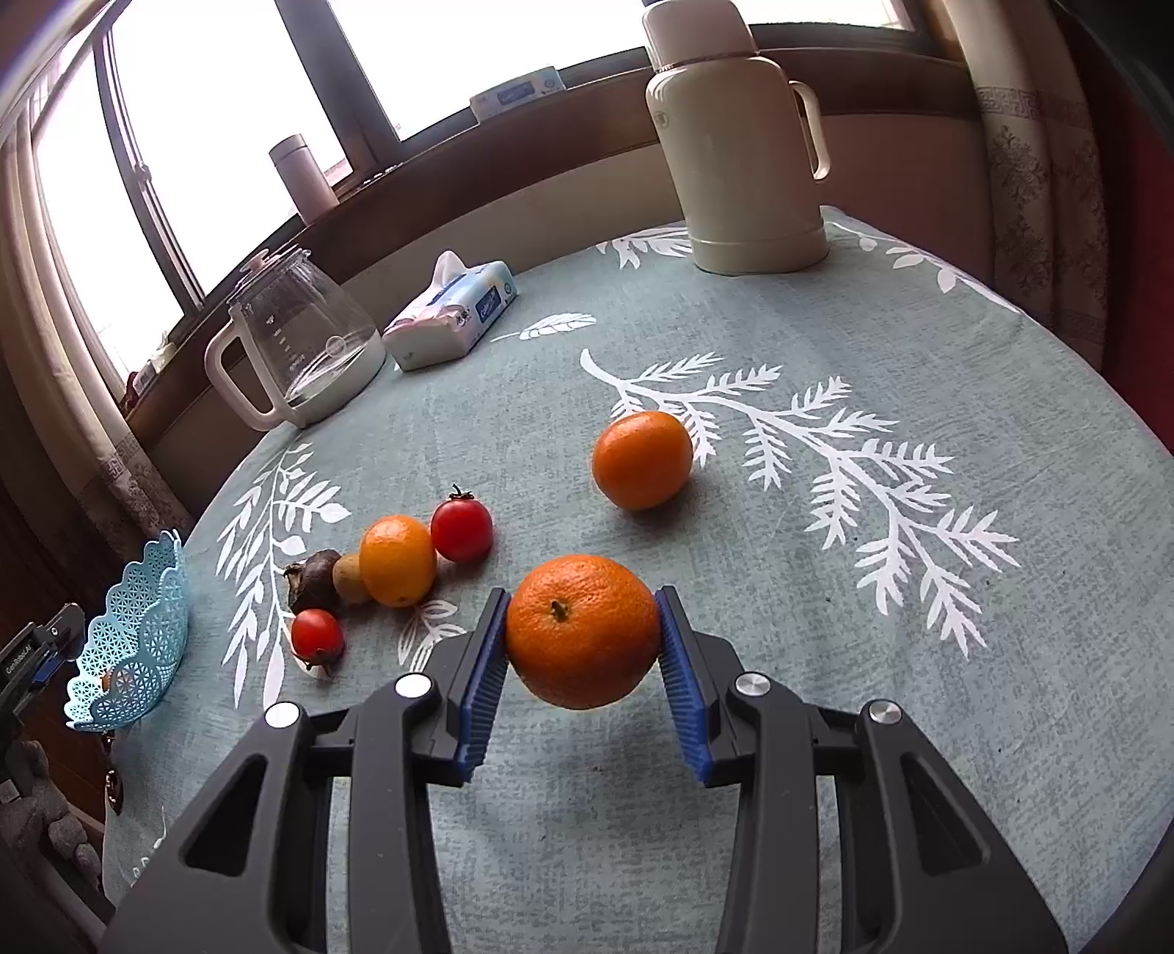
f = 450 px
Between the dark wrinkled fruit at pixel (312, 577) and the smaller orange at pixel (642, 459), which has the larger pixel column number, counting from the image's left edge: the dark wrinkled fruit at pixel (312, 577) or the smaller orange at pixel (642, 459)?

the smaller orange

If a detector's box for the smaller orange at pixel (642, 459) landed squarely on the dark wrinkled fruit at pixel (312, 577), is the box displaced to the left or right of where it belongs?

left

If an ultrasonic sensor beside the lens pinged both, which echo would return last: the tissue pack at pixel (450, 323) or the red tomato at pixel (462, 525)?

the tissue pack

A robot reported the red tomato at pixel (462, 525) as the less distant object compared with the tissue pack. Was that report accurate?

yes

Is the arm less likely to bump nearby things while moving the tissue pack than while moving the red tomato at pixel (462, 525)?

no

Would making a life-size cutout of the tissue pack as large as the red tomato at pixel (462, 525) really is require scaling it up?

no

